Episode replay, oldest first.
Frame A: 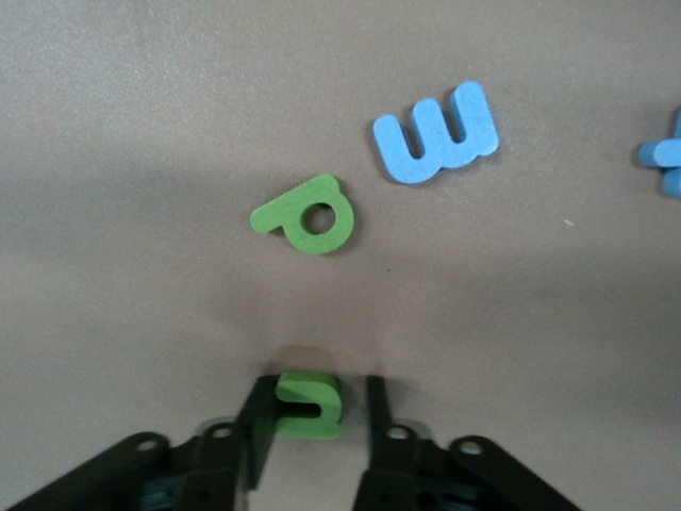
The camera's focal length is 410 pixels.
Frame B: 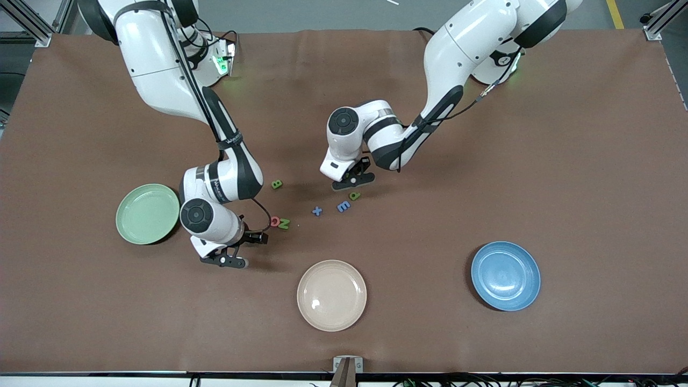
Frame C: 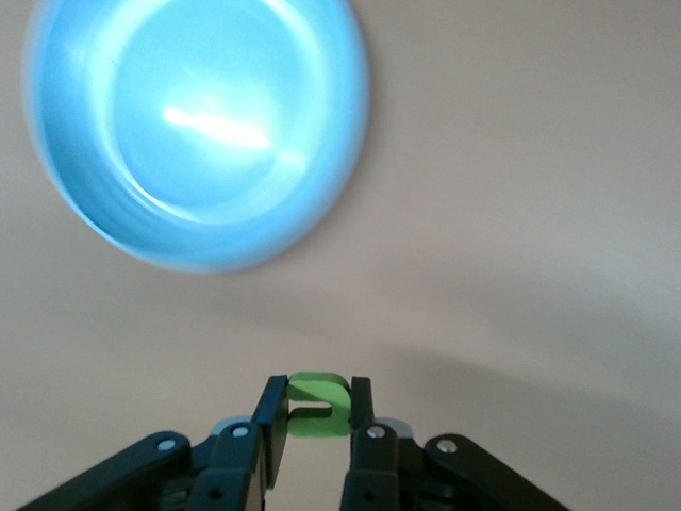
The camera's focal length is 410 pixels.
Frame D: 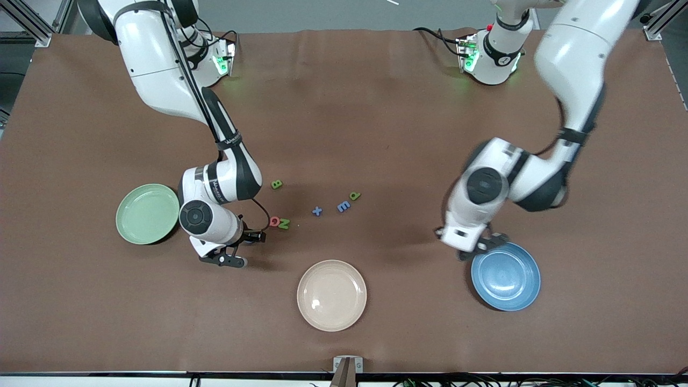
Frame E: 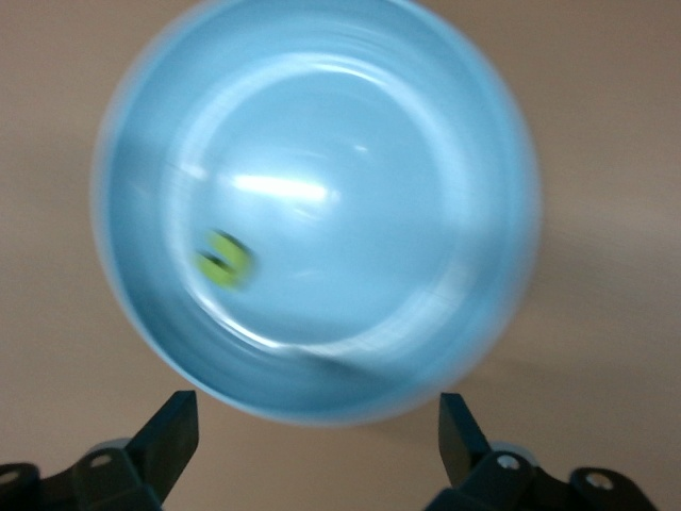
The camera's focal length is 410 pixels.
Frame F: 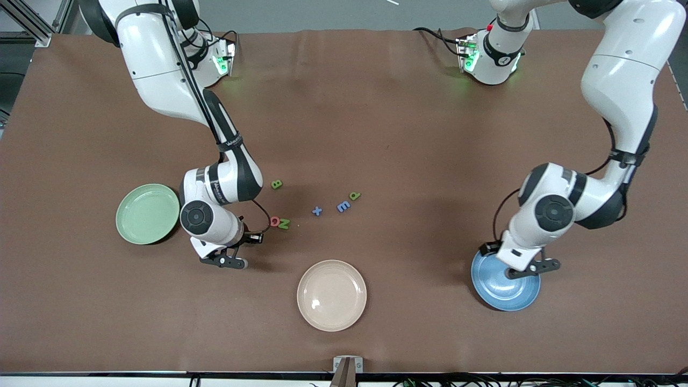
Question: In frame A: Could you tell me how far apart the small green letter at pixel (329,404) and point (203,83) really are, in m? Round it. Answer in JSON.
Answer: {"value_m": 0.12}

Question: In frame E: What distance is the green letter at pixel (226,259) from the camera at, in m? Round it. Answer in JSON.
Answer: {"value_m": 0.21}

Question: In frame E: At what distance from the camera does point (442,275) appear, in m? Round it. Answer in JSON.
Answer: {"value_m": 0.20}

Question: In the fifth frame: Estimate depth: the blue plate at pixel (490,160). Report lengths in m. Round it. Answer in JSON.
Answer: {"value_m": 0.19}

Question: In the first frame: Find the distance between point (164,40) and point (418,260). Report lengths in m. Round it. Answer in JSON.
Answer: {"value_m": 0.11}

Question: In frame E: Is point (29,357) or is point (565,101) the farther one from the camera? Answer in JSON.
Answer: {"value": "point (29,357)"}

